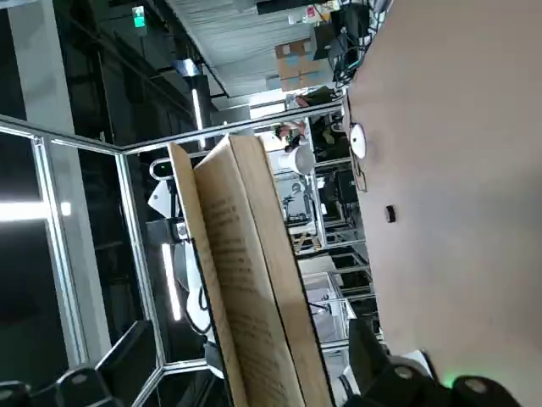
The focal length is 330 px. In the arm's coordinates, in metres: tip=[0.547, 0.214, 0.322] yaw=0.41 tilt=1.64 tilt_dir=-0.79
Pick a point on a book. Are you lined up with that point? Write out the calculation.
Book: at (264, 330)
Going straight down, the gripper lands at: (279, 316)
Error right in the image ≈ 0.015 m (measured in the arm's xy plane; from this camera angle, the point appears left of the landing spot)
Error up in the image ≈ -0.005 m
Image right, in the arm's axes = (cos(yaw), sin(yaw)) = (cos(0.41), sin(0.41)) = (0.917, 0.399)
Image up, in the arm's axes = (-sin(yaw), cos(yaw)) = (-0.399, 0.917)
Move = error right × image right + error up × image up = 0.015 × (0.917, 0.399) + (-0.005) × (-0.399, 0.917) = (0.016, 0.001) m
New position = tip + move = (0.547, 0.214) + (0.016, 0.001) = (0.563, 0.215) m
Length of the move = √(0.016² + 0.001²) = 0.016 m
Lined up (within 0.02 m)? 0.016 < 0.02, so yes
